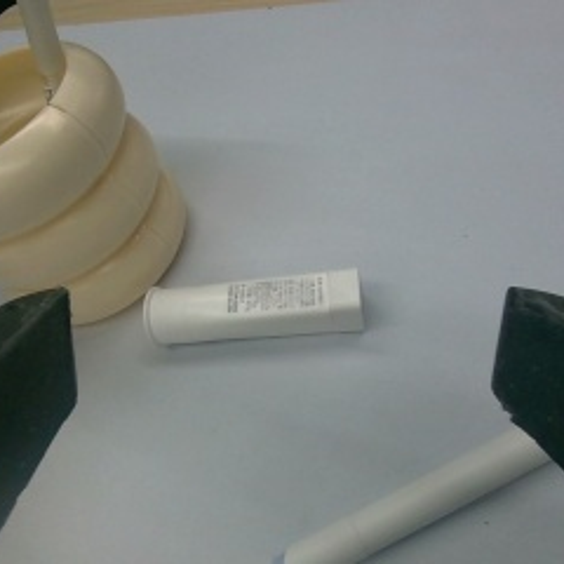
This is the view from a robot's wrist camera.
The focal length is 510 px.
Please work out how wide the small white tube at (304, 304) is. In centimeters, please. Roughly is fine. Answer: Looks like 2 centimeters.
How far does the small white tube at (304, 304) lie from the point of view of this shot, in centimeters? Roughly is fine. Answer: It's roughly 20 centimeters from the lens.
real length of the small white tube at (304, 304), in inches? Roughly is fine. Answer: About 3 inches, I think.
